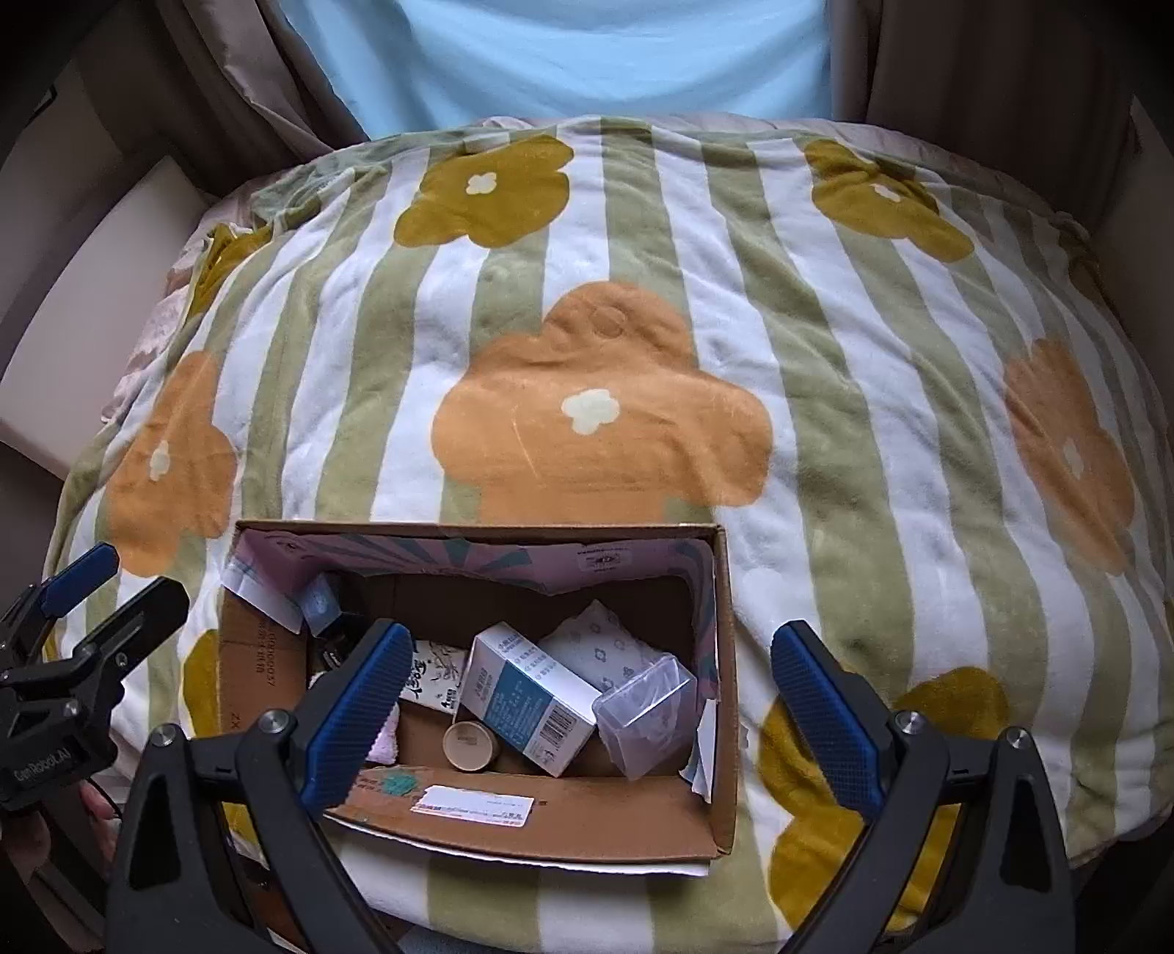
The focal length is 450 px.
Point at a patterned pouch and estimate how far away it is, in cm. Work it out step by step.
Position in the image: (609, 649)
Opposite edges: (579, 676), (621, 624)
Span in the image = √((621 - 579)² + (676 - 624)²) = 67 px
Actual span ≈ 4.0 cm
Depth = focal length × actual span / span in the image = 450 × 4.0 / 67 = 26.9 cm
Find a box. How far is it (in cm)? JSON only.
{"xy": [549, 815], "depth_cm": 19.9}
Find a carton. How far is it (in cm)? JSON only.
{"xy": [530, 697], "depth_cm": 23.6}
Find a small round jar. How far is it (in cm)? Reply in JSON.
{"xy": [469, 745], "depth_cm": 25.3}
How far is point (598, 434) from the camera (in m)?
0.33
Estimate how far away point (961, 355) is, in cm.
30.5
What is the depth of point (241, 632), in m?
0.24
